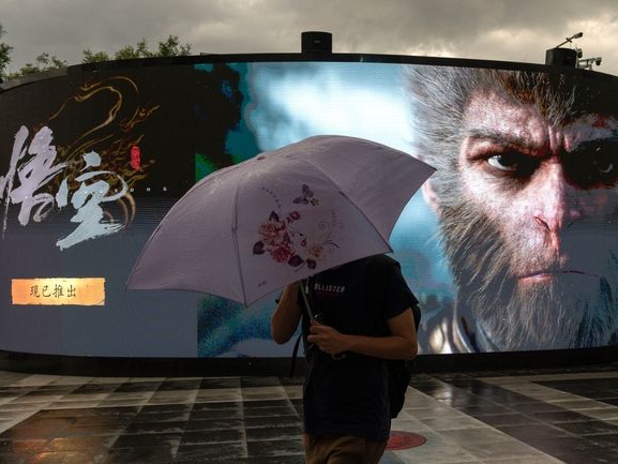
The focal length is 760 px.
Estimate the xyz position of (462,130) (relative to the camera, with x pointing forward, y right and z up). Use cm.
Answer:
(1424, 288, 191)

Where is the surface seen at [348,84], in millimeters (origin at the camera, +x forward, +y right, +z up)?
(14009, 731, 2725)

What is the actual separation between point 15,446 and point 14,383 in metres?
5.88

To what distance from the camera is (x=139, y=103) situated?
1434 cm

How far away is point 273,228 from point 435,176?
11206mm

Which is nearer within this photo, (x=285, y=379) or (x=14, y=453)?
(x=14, y=453)

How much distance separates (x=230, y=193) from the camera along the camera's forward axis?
3.25m

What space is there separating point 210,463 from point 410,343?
4651 millimetres

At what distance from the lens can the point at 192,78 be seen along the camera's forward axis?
14.2 m

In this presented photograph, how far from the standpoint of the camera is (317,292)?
128 inches

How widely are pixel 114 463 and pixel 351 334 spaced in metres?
5.04

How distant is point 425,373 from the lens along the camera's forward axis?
44.9 ft

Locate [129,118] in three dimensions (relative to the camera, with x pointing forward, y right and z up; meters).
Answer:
(14.35, -3.39, 2.14)

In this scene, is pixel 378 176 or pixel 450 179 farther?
pixel 450 179

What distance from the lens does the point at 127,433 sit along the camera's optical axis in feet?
28.9

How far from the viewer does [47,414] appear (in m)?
10.3

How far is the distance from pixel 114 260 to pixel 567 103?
9.28 meters

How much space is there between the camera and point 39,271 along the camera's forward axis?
14.9 metres

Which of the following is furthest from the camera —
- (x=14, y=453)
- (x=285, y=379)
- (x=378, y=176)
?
(x=285, y=379)

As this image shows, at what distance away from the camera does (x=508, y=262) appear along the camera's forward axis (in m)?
14.2

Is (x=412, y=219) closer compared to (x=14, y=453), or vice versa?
(x=14, y=453)

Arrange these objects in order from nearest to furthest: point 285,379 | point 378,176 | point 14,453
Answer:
point 378,176, point 14,453, point 285,379

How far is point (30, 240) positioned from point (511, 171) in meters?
9.45
